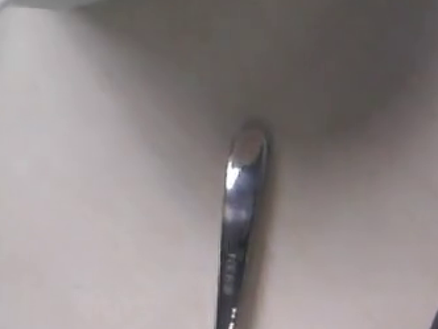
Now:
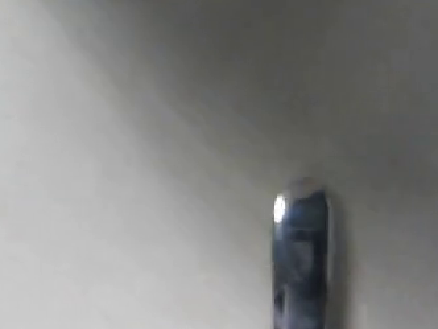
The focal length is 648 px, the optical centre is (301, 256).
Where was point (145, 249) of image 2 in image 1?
[120, 201]
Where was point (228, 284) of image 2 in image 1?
[167, 220]
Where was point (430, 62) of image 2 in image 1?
[263, 80]
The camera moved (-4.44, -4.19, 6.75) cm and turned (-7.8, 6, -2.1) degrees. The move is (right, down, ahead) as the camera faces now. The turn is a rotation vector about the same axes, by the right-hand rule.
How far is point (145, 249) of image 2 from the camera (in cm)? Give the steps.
Same point in image 1: (120, 201)
Lens distortion: small
Without the rotation = (120, 201) rotated by (7.8, -6, 2.1) degrees = (43, 98)
Shift in y = 98 - 249 = -151 px
Pixels from centre = 98 - 256 = -158 px
Depth = (focal length × move down - pixels from centre × move ahead) / shift = (648 × (-4.19) - (-158) × 6.75) / (-151) = (-2715.12 - (-1066.5)) / (-151) = -1648.62 / (-151) = 10.9 cm
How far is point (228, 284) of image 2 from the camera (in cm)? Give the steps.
Same point in image 1: (167, 220)
Lens distortion: small
Without the rotation = (167, 220) rotated by (7.8, -6, 2.1) degrees = (94, 121)
Shift in y = 121 - 284 = -163 px
Pixels from centre = 121 - 256 = -135 px
Depth = (focal length × move down - pixels from centre × move ahead) / shift = (648 × (-4.19) - (-135) × 6.75) / (-163) = (-2715.12 - (-911.25)) / (-163) = -1803.87 / (-163) = 11.1 cm
